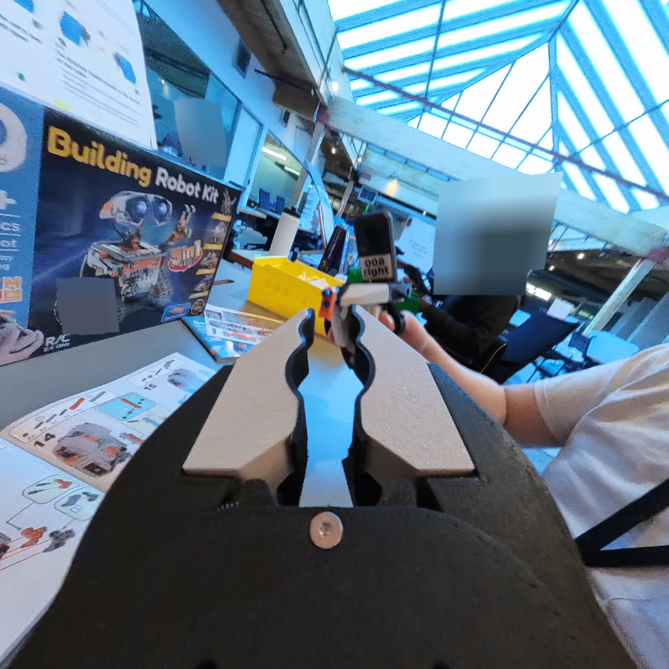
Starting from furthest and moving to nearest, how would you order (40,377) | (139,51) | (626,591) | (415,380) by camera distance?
(139,51) > (40,377) > (626,591) > (415,380)

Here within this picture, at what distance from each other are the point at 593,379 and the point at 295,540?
0.50m

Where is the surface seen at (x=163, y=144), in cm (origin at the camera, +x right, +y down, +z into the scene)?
(-270.2, -301.6, 444.6)

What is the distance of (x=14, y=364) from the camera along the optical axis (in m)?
0.26

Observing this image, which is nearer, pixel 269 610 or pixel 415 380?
pixel 269 610

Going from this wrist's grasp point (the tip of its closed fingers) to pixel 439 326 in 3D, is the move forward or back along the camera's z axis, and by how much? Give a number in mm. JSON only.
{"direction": "forward", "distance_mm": 1030}

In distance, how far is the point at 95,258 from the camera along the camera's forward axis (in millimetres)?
285

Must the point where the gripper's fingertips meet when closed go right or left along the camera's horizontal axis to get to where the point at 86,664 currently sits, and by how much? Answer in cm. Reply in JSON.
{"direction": "left", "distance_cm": 3.2}

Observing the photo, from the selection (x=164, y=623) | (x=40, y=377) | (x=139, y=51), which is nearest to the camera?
(x=164, y=623)

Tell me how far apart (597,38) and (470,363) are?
7155 mm

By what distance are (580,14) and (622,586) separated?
7.83 meters

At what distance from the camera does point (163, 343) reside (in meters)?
0.39

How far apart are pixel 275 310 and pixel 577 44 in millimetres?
7843

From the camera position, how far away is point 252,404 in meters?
0.08

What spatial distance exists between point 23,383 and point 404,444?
1.136ft

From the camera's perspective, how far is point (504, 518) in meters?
0.06

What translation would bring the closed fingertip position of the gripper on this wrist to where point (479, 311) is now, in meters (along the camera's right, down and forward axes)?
(0.596, -0.079, 0.995)

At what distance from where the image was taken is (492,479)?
2.42 inches

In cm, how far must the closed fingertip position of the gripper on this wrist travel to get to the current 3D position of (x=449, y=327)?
110.8

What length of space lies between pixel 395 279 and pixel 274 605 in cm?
33.7

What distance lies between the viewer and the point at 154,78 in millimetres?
3934

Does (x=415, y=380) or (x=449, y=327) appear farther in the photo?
(x=449, y=327)

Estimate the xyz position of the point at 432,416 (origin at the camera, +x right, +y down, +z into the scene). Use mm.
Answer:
(27, 22, 76)

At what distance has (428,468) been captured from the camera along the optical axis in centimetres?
6.4

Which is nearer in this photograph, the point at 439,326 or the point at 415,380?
the point at 415,380

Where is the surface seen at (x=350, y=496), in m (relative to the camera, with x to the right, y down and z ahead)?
(0.016, 0.162, 0.282)

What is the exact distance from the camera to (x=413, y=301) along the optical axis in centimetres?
97.9
